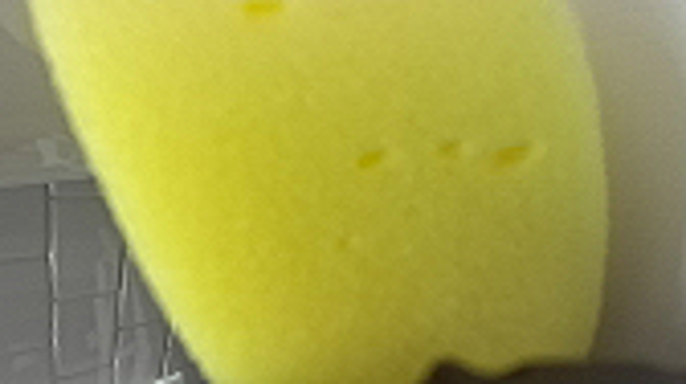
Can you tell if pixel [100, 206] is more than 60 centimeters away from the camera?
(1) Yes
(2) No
2
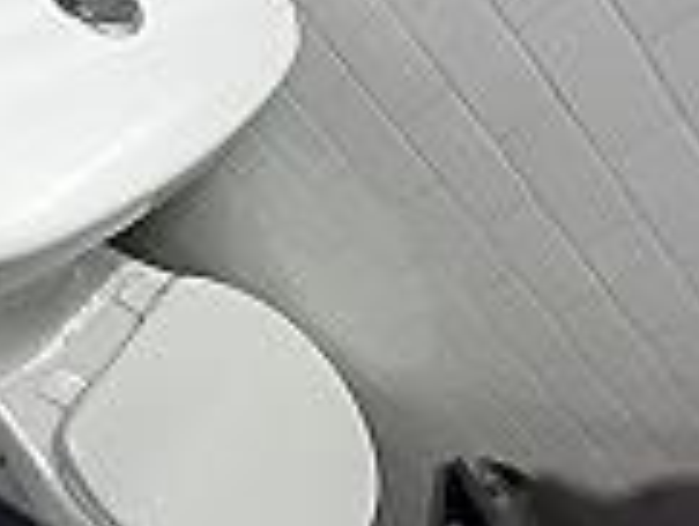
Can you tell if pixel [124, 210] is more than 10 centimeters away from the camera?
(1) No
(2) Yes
2
